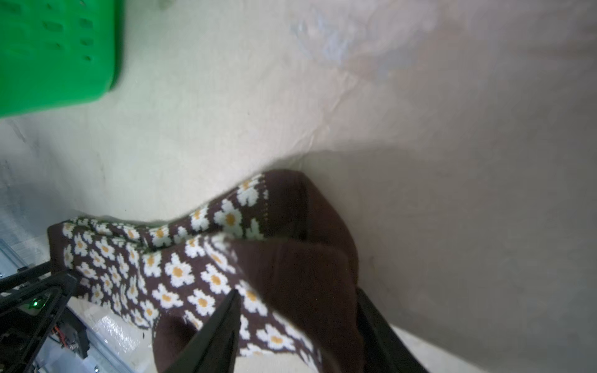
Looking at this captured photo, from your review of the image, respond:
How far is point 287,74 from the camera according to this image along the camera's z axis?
0.275ft

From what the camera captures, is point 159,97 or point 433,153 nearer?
point 433,153

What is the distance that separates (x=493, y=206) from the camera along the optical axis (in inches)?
2.62

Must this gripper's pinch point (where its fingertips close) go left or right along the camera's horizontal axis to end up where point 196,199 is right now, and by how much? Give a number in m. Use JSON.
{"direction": "left", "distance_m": 0.060}

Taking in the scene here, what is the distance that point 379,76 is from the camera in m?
0.071

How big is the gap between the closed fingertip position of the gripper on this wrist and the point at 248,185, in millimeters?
55

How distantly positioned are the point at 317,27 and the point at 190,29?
62mm

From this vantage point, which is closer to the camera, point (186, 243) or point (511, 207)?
point (511, 207)

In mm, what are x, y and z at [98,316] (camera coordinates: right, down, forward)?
(-255, 160, 272)

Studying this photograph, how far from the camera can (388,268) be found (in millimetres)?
87

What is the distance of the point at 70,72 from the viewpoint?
0.102 m

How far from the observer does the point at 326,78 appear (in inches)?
3.08

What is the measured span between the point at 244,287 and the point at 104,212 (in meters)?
0.162

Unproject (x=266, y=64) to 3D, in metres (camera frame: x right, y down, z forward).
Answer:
(-0.012, -0.046, 0.086)

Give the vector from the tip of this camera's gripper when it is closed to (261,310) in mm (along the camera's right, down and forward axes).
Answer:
(-18, 10, 13)

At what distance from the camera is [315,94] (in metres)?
0.081

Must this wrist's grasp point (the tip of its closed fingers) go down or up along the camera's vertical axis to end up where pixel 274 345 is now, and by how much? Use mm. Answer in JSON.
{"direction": "down", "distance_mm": 32}

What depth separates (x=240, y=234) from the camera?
103mm

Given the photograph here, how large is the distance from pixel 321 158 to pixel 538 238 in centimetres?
7.2

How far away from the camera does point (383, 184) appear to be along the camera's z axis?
3.12 inches

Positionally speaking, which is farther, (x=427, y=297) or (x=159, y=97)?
(x=159, y=97)

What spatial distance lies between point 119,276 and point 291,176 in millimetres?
190

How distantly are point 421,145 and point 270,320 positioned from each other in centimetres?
10.3

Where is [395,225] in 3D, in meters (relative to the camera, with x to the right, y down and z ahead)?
(0.039, 0.015, 0.081)

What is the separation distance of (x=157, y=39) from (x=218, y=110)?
4.9 cm
